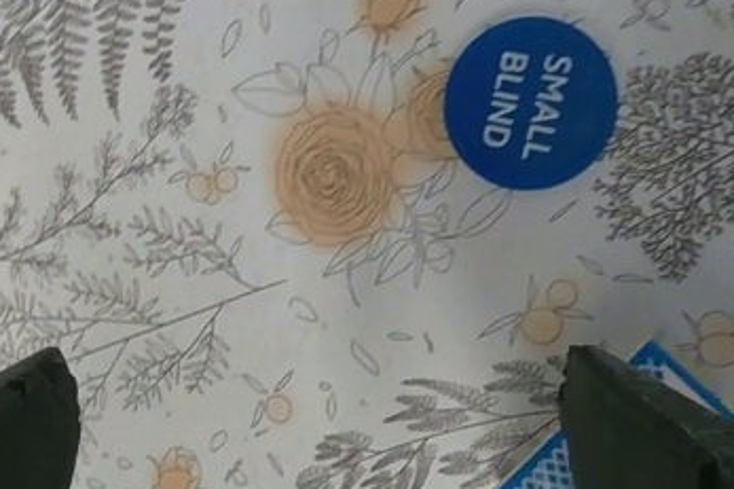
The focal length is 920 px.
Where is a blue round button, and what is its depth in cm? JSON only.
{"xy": [529, 92], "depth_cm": 25.7}
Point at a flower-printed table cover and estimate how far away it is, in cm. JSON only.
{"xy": [20, 125], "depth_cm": 33.3}
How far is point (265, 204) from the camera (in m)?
0.295
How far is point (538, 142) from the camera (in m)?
0.257
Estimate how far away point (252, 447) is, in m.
0.301
